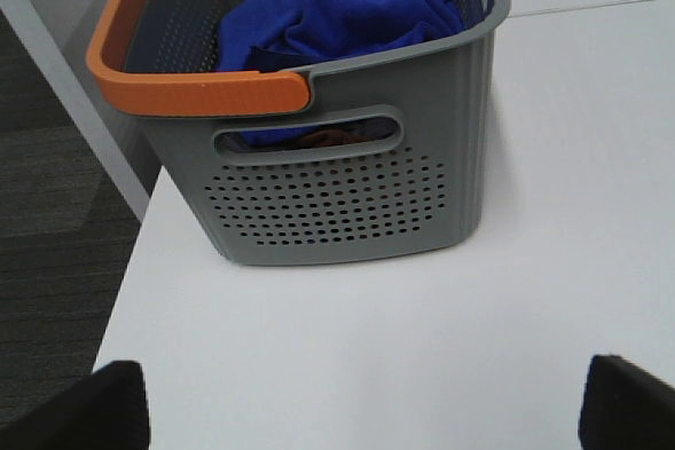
Should an alarm that triggers when the orange grip at (194, 87) is right of the gripper in the camera view stay silent?
A: no
B: yes
B
To move the orange grip at (194, 87) farther from the middle of the picture, which way would it have to go, right or left?
A: right
B: left
B
